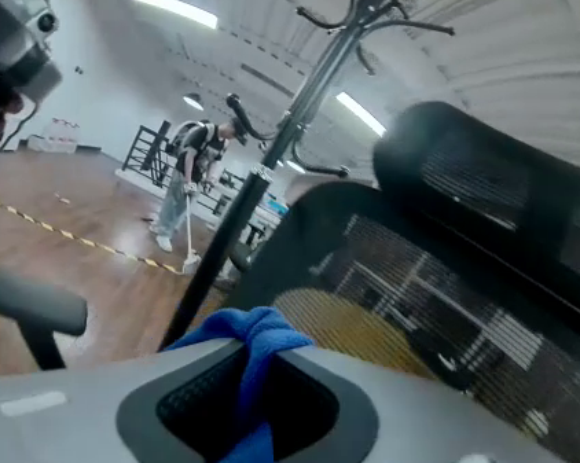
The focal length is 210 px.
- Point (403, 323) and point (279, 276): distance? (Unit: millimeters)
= 152
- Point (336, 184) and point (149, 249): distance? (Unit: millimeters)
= 1896
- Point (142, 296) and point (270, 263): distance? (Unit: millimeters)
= 1300
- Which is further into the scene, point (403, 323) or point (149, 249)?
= point (149, 249)
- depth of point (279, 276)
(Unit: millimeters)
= 265
